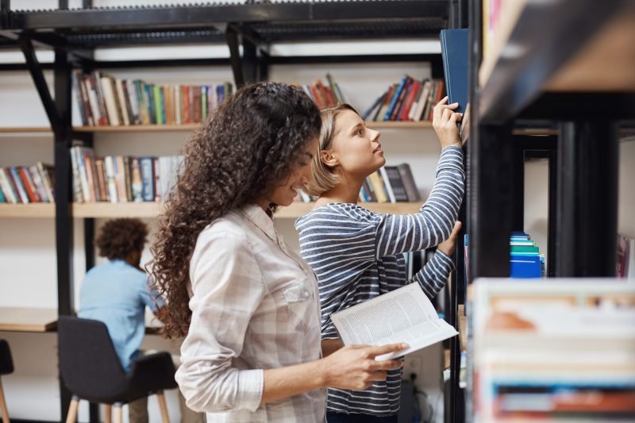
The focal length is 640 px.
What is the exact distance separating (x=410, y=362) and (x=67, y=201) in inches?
85.9

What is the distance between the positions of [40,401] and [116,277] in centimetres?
143

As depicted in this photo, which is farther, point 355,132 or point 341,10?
point 341,10

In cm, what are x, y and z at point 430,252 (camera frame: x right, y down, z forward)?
(62, 23, 353)

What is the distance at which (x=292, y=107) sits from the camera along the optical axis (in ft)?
4.01

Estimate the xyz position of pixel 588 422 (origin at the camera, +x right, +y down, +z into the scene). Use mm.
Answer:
(203, 158, 481)

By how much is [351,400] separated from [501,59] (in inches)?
44.3

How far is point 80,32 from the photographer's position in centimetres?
343

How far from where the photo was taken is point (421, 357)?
3787 millimetres

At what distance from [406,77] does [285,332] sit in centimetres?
246

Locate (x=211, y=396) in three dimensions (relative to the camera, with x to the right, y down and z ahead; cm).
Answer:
(-18, 32, 112)

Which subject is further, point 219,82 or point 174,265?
point 219,82

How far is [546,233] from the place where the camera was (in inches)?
83.3

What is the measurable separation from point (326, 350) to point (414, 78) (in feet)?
8.35

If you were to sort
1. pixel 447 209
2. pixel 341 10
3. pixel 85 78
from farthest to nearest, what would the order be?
pixel 85 78 > pixel 341 10 > pixel 447 209

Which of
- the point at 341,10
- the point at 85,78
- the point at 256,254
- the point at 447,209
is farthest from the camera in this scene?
the point at 85,78

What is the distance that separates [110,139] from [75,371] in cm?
150

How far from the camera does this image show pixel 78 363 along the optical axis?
3.05 meters

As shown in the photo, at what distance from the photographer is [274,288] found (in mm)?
1191

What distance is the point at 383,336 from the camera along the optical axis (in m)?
1.35

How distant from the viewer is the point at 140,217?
12.5 ft

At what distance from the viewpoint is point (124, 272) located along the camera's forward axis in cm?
328

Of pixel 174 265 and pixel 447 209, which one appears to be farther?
pixel 447 209
